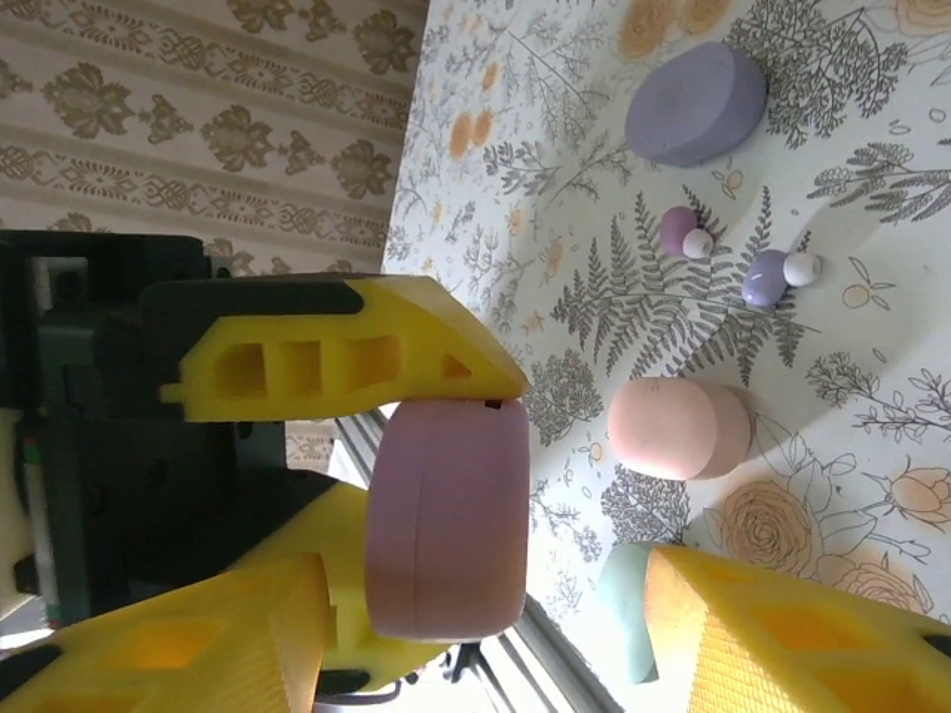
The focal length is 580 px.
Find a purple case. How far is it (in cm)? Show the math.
Position in the image: (697, 104)
Endpoints: (670, 59), (719, 156)
Span in pixels = √((719 − 670)² + (156 − 59)²) = 109 px
Physical span ≈ 4.6 cm
Depth = focal length × physical span ÷ span in pixels = 580 × 4.6 ÷ 109 = 24.5 cm
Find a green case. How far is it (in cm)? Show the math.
Position in the image: (624, 602)
Endpoints: (622, 544), (625, 685)
Span in pixels = √((625 − 622)² + (685 − 544)²) = 141 px
Physical span ≈ 5.7 cm
Depth = focal length × physical span ÷ span in pixels = 580 × 5.7 ÷ 141 = 23.4 cm
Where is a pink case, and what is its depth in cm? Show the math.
Position in the image: (682, 428)
Endpoints: (608, 429), (751, 429)
Span in pixels = 751 − 608 = 143 px
Physical span ≈ 5.7 cm
Depth = focal length × physical span ÷ span in pixels = 580 × 5.7 ÷ 143 = 23.1 cm
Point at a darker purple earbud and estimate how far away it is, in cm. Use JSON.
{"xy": [682, 226], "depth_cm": 24.8}
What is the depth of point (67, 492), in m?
0.11
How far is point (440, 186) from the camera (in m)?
0.51
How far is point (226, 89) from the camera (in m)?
0.60
